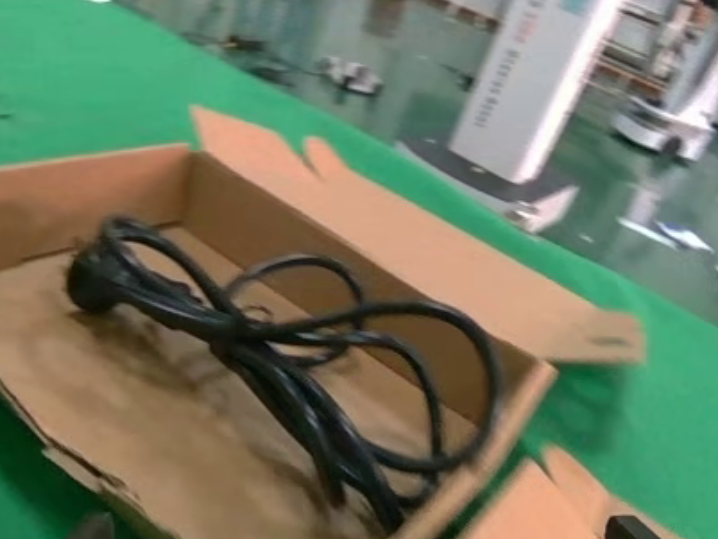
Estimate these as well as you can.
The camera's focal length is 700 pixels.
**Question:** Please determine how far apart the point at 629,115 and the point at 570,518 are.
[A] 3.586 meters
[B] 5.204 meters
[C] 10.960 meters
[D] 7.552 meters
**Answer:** [B]

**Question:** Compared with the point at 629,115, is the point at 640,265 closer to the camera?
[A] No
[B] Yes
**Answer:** [B]

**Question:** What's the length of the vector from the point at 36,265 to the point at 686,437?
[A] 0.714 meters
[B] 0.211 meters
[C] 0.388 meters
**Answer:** [C]

